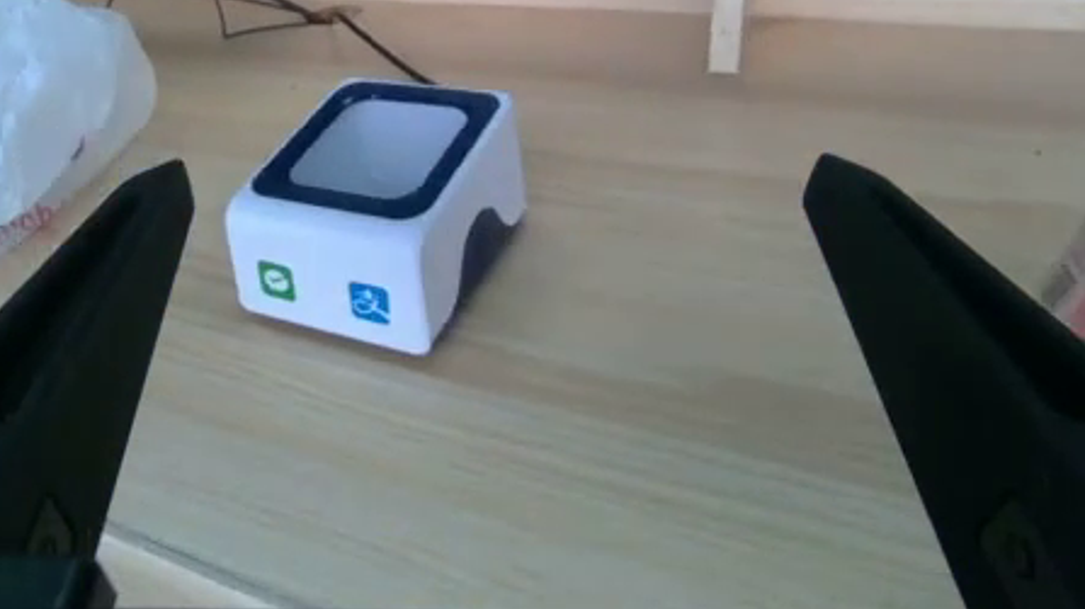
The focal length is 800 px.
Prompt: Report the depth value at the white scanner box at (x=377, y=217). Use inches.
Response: 10.9

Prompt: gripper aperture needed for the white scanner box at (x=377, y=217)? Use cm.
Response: 10.3

